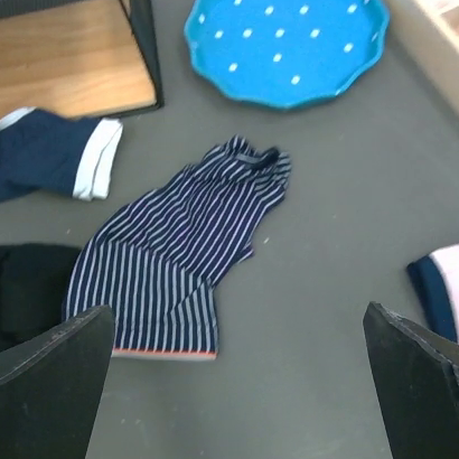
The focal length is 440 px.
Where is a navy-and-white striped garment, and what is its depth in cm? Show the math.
Pixel: (157, 259)
Endpoints: (126, 355), (216, 145)
Size in pixels = √((216 − 126)² + (355 − 145)²) = 228 px
Real size ≈ 19.0 cm
Depth = focal length × real size ÷ size in pixels = 440 × 19.0 ÷ 228 = 36.7 cm
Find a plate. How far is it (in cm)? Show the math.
Pixel: (277, 48)
Endpoints: (189, 49), (382, 49)
Size in pixels = 382 − 189 = 193 px
Real size ≈ 18.4 cm
Depth = focal length × real size ÷ size in pixels = 440 × 18.4 ÷ 193 = 41.9 cm
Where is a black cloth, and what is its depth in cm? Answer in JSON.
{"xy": [6, 300], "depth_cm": 31.5}
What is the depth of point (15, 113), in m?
0.415
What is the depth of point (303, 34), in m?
0.437
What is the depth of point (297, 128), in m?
0.413
